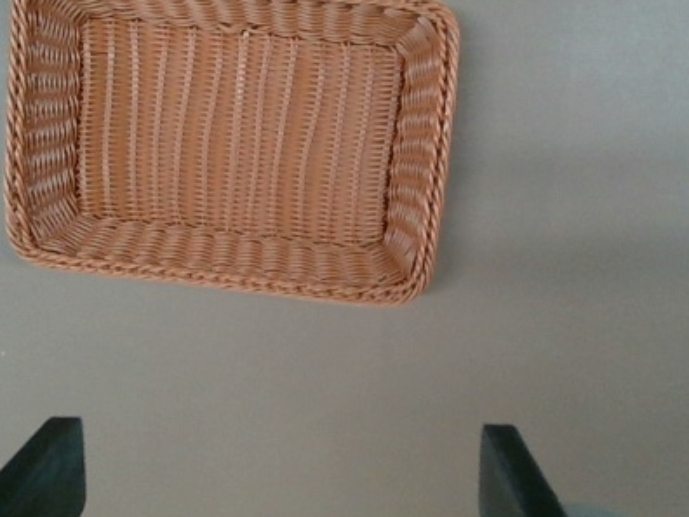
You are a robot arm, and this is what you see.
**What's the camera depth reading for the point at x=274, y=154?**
about 58.0 cm

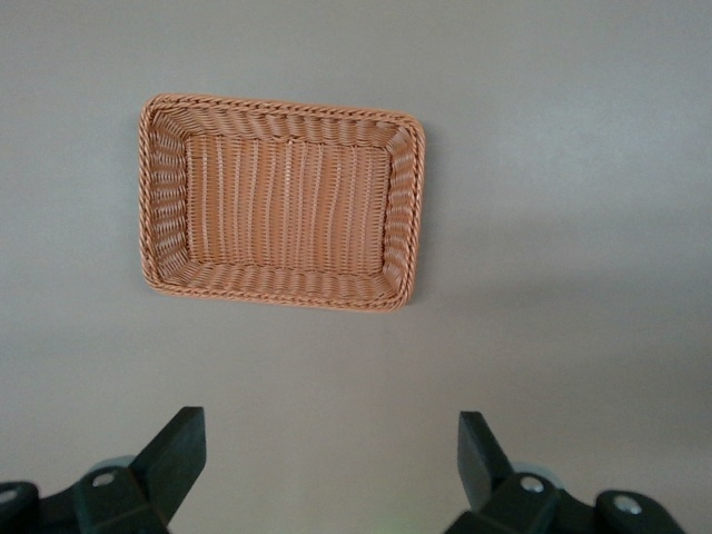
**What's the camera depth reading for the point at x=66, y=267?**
about 60.1 cm

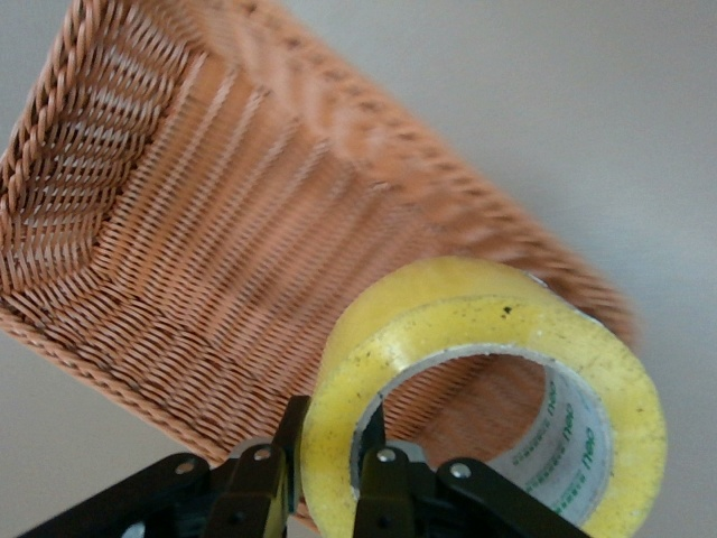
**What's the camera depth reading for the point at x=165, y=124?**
about 28.2 cm

